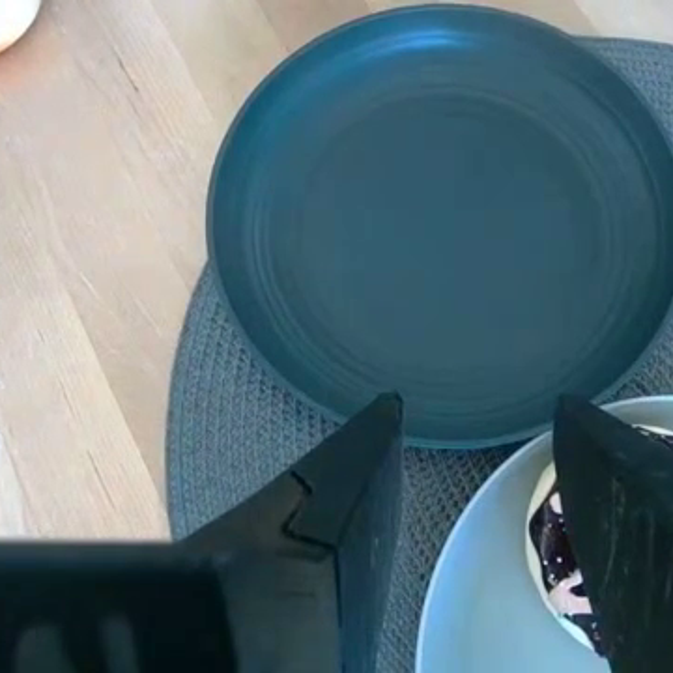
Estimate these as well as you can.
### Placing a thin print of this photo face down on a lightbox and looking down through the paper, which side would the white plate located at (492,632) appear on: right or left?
Left

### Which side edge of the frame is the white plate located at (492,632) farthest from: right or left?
Left

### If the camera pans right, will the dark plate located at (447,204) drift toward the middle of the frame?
Yes

